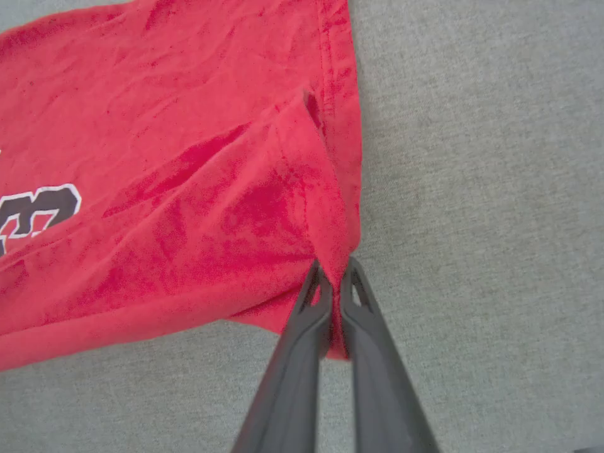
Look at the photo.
Give me the depth of point [126, 225].
=> 16.5cm
Measure the straight-line distance from point [258, 90] to point [337, 384].
=> 15.2cm
Is point [489, 51] set back farther from the camera than point [70, 276]?
=> no
How far back from the lens is point [337, 384]?
=> 14.9cm
How distant is point [126, 225] from point [70, 276]?
=> 4.3cm
Does point [158, 411] fall at a range of less than 30cm from the camera?
=> yes
Now find how far point [525, 95] is from point [158, 411].
=> 24.9cm
quick q: point [525, 95] under 20cm from the cam?
=> yes
